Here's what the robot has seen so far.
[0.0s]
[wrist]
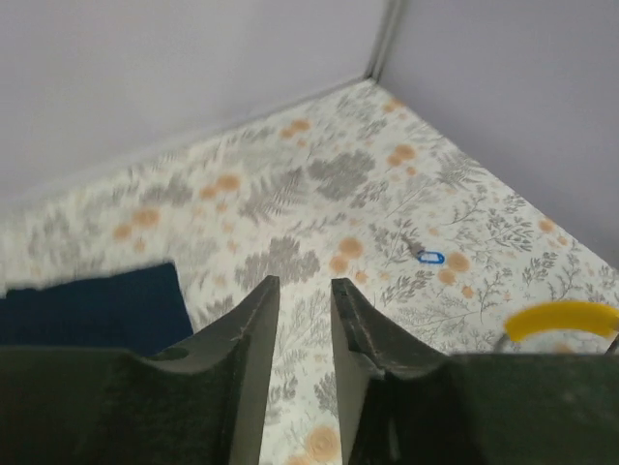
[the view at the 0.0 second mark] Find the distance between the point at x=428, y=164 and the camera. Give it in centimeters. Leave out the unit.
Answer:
76.3
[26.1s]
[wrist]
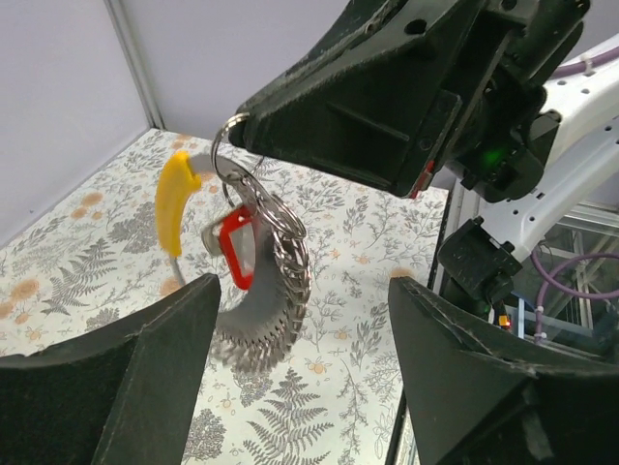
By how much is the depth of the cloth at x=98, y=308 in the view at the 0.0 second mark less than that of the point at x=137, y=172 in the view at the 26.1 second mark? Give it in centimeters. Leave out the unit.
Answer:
33.4
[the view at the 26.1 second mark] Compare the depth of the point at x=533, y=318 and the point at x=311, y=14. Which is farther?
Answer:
point at x=311, y=14
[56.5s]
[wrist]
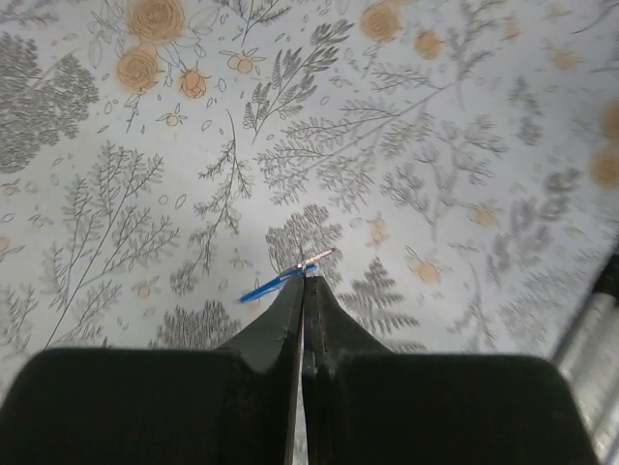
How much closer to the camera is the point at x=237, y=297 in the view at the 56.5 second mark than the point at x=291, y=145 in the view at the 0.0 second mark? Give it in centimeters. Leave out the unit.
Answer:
48.1
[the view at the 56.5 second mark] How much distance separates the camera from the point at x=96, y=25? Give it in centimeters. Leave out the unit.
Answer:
26.0
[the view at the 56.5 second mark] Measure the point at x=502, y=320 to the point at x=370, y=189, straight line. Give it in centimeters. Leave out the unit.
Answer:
13.1
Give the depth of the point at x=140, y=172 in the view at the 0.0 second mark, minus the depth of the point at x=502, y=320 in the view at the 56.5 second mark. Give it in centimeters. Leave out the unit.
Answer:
37.4
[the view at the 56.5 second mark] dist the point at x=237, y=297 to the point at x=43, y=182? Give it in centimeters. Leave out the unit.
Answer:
15.1
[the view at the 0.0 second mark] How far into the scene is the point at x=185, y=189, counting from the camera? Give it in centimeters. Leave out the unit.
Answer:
63.1
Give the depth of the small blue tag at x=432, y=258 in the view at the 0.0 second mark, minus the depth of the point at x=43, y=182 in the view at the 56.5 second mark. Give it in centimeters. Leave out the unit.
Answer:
37.5
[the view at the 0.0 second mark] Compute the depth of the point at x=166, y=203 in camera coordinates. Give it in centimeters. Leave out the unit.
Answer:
60.8
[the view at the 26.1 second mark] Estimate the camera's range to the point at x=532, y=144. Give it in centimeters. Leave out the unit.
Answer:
27.1
